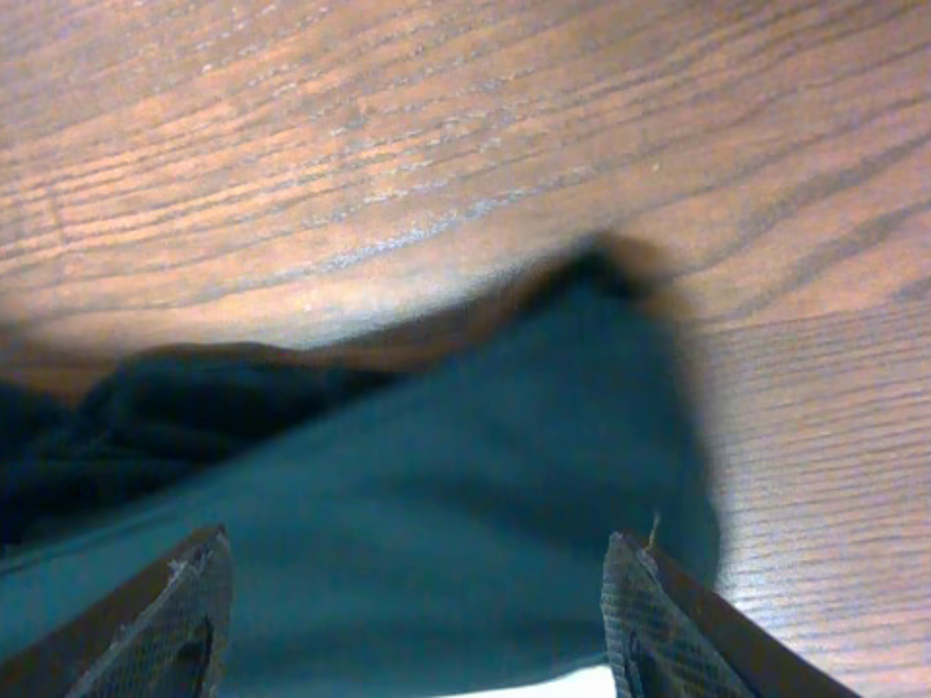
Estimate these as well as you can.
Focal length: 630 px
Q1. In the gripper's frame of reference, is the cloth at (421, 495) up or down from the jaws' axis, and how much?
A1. 0.084 meters down.

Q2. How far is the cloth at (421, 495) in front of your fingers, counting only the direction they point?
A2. Around 0.128 meters.

